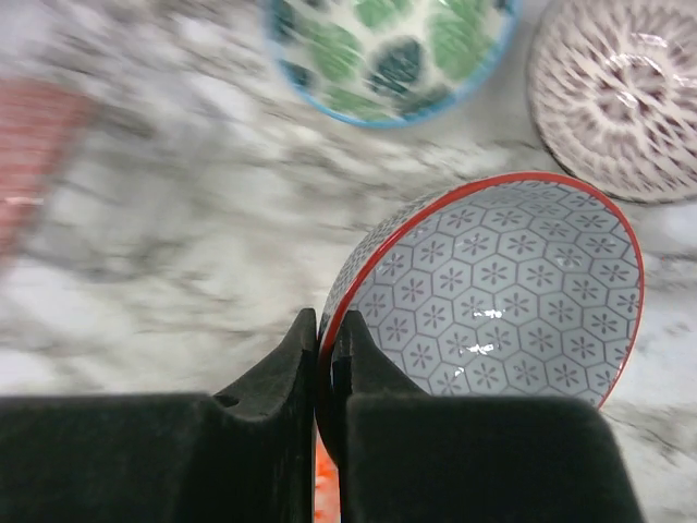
Q: What depth would a depth sensor at the camera report for the grey-blue bowl at 502,294 (cm)? Digits only.
A: 18.0
Q: From where this photo was taken, how far away is the point at 179,19 (cm)? Digits only.
A: 28.3
Q: Could you estimate how far the point at 601,216 is from the camera (cm)? Digits only.
A: 15.7
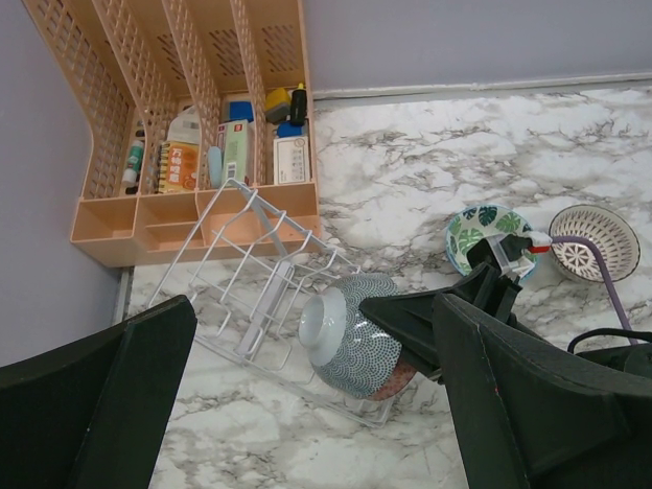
Q: What depth would a depth sensor at the camera report for the dish rack at 272,299 (cm)? Digits only.
A: 57.4
Q: From where this photo was taken, how far away is the point at 388,27 (cm)? Digits only.
A: 63.5
Q: Could you estimate how far the point at 596,28 is from the camera (cm)? Digits only.
A: 64.7
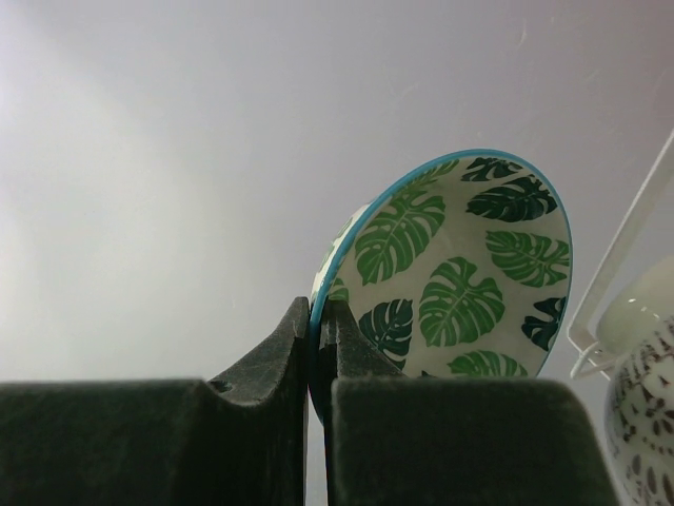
Q: What depth would a depth sensor at the camera report for the leaf-patterned bowl at 453,279 (cm)? Digits only.
A: 18.8
Q: From where this photo was taken, how far away is the point at 28,441 (cm)? Digits only.
A: 3.1
Q: Could you estimate how far the point at 25,315 is from the camera (cm)? Digits only.
A: 57.5
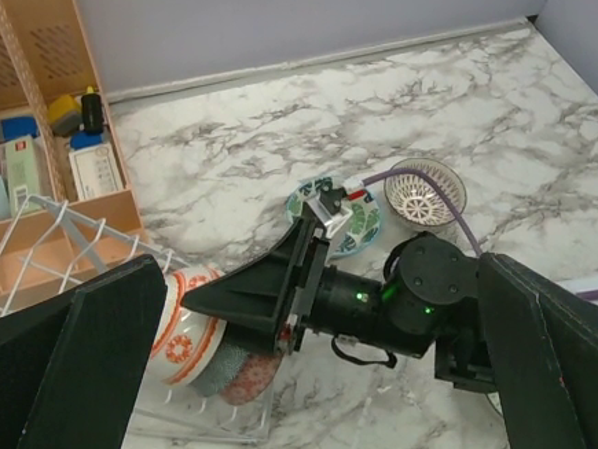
Q: What depth would a depth sensor at the camera report for the point at 204,110 (cm)? Digits only.
A: 84.7
Q: From where this photo was taken, how far away is the orange-red bowl at 183,337 (cm)? Digits only.
A: 46.3
Q: Could you estimate how far the point at 73,102 is from the camera (cm)? Digits only.
A: 79.6
